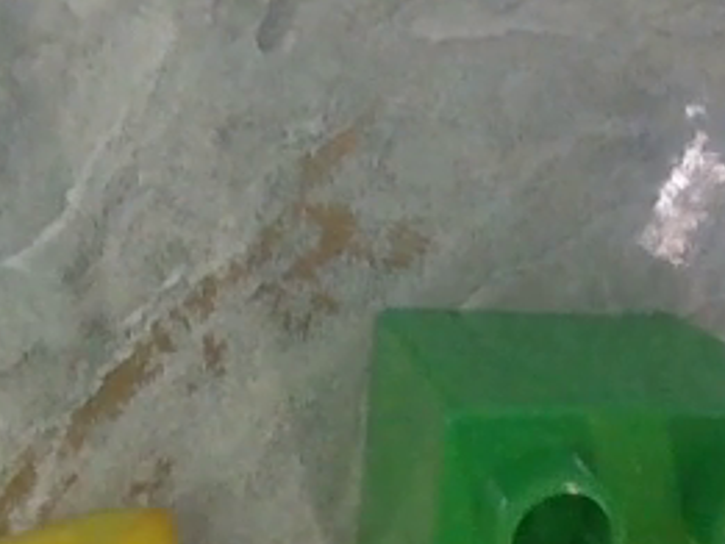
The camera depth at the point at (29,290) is 9.8 cm.
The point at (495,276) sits 10.4 cm from the camera.
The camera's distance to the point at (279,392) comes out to 10.4 cm.
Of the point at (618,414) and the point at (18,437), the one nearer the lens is the point at (618,414).
